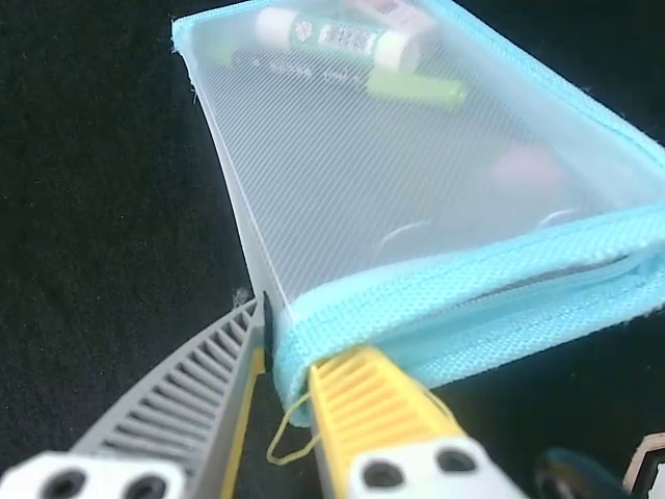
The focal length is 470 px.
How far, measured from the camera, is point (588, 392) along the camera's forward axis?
10.25 inches

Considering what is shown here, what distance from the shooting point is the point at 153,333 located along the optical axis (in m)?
0.262

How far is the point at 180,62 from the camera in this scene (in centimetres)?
26.4

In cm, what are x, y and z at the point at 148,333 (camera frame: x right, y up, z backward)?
(-9.6, -5.0, -26.2)

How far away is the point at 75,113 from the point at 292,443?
219 mm

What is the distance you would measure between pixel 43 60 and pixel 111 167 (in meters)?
0.072

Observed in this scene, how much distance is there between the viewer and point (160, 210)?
0.862 ft

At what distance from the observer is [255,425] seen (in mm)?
264

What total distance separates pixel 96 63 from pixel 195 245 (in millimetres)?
115

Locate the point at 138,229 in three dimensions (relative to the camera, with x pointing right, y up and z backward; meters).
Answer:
(-0.101, 0.008, -0.263)

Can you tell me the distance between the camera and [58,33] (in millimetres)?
264

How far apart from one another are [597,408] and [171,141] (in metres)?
0.276

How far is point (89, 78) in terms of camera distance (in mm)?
263

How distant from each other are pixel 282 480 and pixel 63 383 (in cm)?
13.3

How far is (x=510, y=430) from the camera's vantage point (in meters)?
0.261

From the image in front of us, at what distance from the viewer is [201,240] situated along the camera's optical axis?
0.263m

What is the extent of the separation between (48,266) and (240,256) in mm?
107

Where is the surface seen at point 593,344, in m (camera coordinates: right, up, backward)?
(0.149, -0.056, -0.260)
